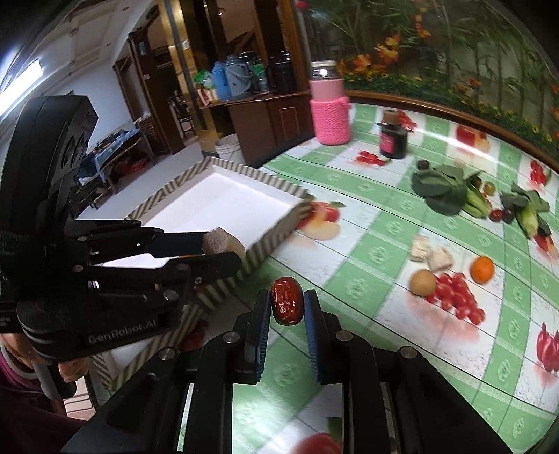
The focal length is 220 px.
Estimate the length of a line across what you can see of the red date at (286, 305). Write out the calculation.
True size ≈ 2.9 cm
Opposite edges: (286, 276), (287, 325)
Size in the image = √((287 - 286)² + (325 - 276)²) = 49 px
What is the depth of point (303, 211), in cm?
26.3
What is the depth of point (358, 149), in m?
0.397
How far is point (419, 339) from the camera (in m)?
0.149
